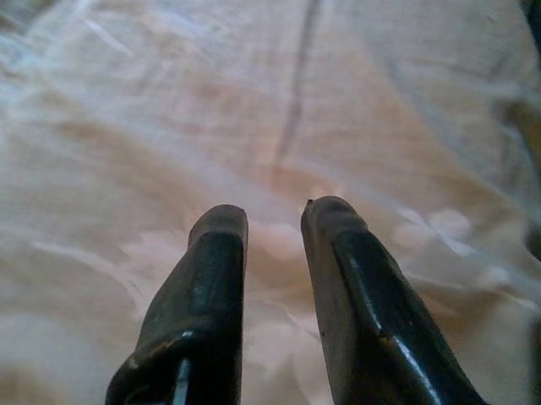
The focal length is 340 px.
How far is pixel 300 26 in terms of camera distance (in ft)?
0.705

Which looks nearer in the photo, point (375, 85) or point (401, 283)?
point (401, 283)

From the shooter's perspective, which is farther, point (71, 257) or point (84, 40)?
point (84, 40)

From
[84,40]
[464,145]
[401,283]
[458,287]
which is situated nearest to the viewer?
[401,283]

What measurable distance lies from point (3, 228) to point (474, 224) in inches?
9.83

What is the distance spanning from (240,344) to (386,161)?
14.5 cm

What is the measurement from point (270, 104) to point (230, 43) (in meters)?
0.053

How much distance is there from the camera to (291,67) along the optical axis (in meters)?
0.205

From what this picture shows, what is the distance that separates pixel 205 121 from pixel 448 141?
5.38 inches

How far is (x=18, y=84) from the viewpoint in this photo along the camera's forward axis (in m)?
0.215

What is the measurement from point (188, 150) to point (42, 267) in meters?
0.096

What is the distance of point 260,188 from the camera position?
0.180m

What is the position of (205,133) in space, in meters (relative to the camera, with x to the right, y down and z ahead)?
(-0.037, -0.038, 0.195)

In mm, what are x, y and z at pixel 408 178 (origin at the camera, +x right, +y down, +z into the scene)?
(73, -11, 178)

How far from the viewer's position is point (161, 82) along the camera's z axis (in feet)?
0.685

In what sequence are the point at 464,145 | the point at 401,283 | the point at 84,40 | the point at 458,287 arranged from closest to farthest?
the point at 401,283 < the point at 458,287 < the point at 464,145 < the point at 84,40

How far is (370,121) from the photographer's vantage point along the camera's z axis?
0.189 meters

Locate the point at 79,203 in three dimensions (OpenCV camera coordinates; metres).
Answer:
(-0.104, 0.002, 0.184)

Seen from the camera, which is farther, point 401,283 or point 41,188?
point 41,188

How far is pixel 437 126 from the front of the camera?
188 millimetres

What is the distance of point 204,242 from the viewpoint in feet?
0.235

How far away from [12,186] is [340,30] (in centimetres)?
21.4

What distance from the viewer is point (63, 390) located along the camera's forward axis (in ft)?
0.507
